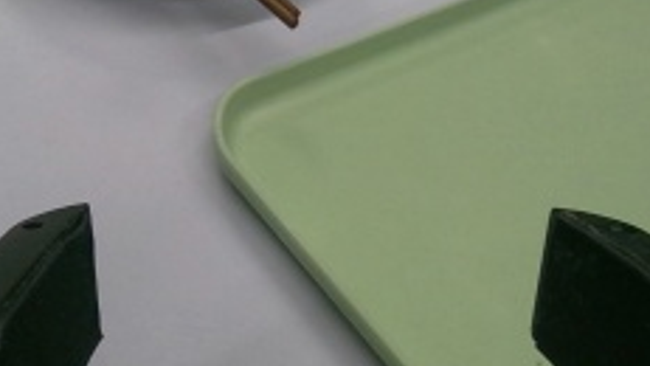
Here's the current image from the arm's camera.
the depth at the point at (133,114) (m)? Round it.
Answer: 0.23 metres
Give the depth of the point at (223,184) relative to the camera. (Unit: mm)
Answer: 219 millimetres
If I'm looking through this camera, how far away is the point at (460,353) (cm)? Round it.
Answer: 19 centimetres
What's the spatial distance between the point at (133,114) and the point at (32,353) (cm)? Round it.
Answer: 17 centimetres
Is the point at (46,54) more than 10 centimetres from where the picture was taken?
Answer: yes
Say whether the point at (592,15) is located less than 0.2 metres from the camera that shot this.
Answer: no
